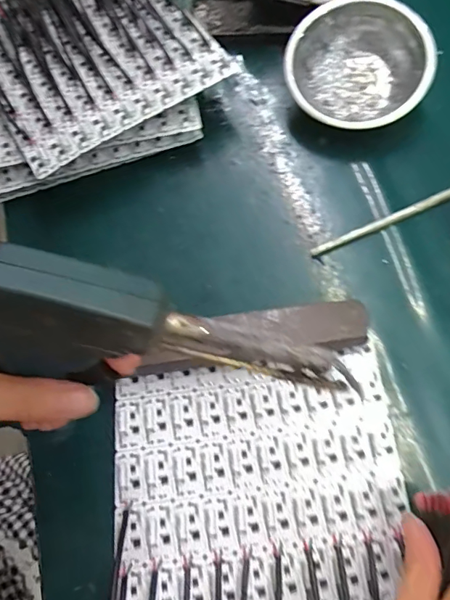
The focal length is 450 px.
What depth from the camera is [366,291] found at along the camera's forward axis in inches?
14.21

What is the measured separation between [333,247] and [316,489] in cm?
18.0

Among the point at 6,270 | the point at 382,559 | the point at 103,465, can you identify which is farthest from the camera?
the point at 103,465

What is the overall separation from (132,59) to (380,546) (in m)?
0.43

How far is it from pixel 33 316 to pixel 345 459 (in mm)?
234

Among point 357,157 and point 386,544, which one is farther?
point 357,157

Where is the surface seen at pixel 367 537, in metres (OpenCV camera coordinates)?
(0.095, 0.154, 0.315)

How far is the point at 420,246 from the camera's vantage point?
0.36 meters

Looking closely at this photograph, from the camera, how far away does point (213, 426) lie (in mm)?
346

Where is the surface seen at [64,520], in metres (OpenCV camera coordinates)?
(-0.109, 0.148, 0.342)

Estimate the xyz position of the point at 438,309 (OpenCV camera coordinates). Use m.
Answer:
(0.169, 0.006, 0.351)

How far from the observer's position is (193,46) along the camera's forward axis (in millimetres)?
390

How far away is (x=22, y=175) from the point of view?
40.4 cm

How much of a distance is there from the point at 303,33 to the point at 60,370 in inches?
13.99

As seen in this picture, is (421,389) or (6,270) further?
(421,389)

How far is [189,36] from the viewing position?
39.3 cm

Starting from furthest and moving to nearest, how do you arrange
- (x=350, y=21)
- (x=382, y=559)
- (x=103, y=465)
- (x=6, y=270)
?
(x=350, y=21), (x=103, y=465), (x=382, y=559), (x=6, y=270)

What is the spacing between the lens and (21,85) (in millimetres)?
394

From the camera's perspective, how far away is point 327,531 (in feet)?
1.05

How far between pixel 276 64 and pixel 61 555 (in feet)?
1.48

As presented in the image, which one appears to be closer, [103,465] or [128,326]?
[128,326]

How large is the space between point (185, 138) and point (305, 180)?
0.12 metres

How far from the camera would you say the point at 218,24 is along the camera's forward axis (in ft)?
1.48
